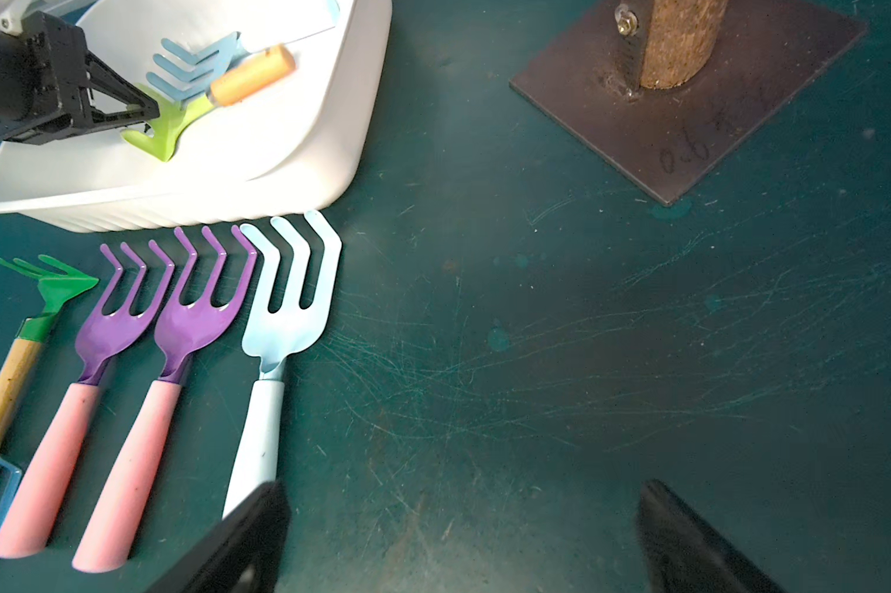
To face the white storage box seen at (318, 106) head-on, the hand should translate 81 millimetres to the left and 76 millimetres up.
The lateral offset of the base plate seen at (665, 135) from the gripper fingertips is 127 millimetres to the right.
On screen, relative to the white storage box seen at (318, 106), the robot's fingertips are lower.
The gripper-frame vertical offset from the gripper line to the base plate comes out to 61 millimetres up.
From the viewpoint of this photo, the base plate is 237 millimetres away.
